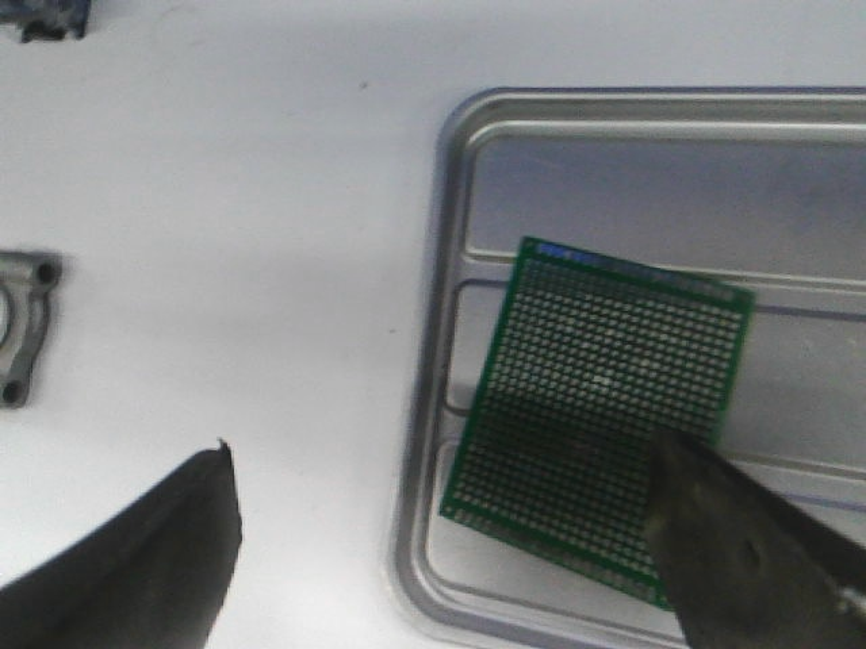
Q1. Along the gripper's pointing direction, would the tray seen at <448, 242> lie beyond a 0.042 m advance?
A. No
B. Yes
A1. B

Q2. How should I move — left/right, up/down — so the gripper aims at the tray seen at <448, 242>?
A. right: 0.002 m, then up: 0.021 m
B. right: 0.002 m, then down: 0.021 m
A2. A

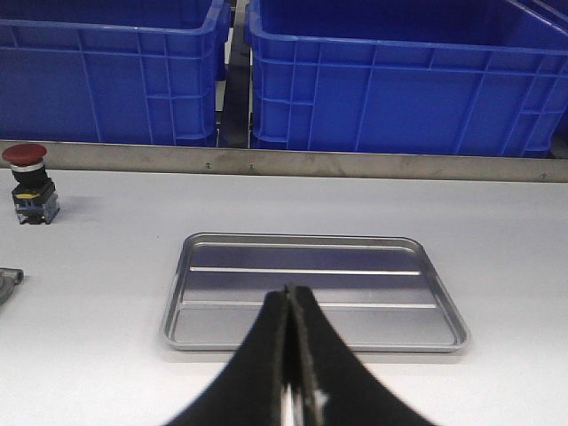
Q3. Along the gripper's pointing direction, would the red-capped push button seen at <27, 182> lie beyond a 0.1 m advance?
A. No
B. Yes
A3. B

